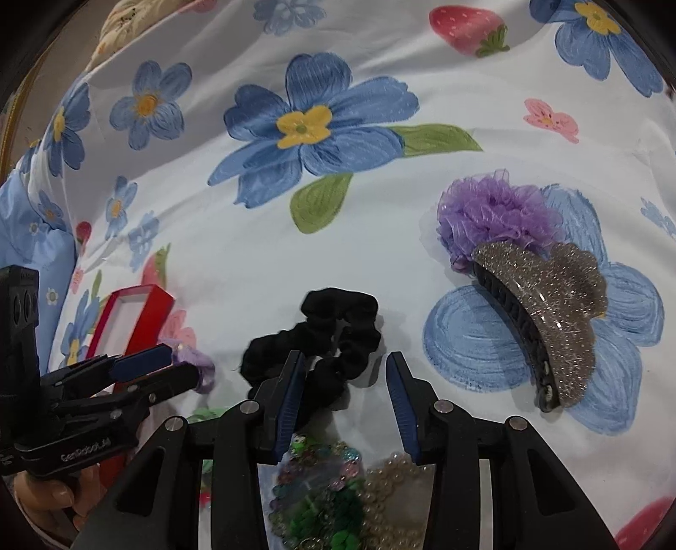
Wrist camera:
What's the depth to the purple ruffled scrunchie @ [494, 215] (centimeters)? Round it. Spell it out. thirteen centimetres
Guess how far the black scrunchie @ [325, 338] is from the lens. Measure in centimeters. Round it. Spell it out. thirteen centimetres
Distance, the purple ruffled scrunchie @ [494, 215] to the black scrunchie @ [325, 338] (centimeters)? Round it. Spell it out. eleven centimetres
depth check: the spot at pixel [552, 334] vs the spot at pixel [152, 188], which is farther the spot at pixel [152, 188]
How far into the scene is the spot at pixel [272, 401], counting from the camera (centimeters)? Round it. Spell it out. eight centimetres
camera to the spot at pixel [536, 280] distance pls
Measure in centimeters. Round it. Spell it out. ten centimetres
